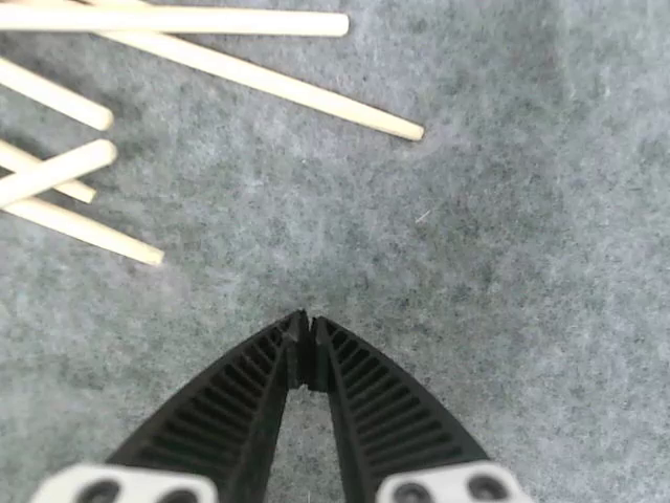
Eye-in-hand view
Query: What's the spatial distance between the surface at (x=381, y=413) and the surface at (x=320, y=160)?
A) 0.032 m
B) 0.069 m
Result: B)
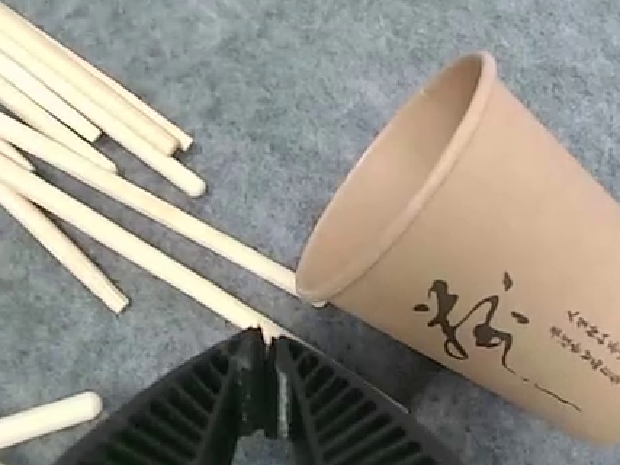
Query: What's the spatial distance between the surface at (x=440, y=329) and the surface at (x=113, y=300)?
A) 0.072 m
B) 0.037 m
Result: A)
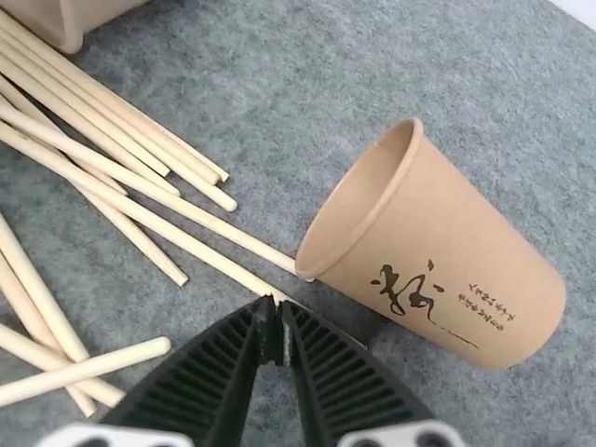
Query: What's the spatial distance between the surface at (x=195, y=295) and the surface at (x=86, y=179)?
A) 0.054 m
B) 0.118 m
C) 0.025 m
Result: A)
